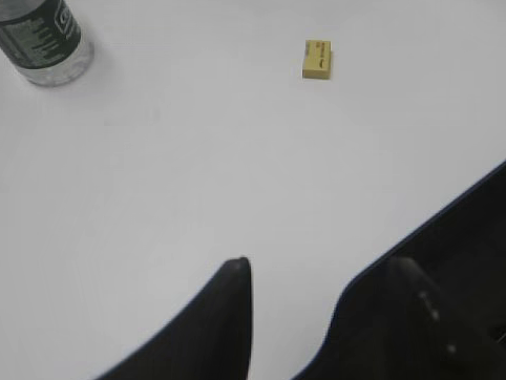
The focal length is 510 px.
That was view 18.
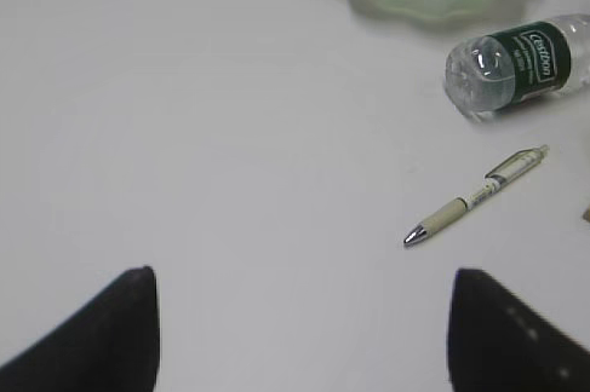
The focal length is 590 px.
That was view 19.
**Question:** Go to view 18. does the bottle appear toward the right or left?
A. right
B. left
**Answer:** B

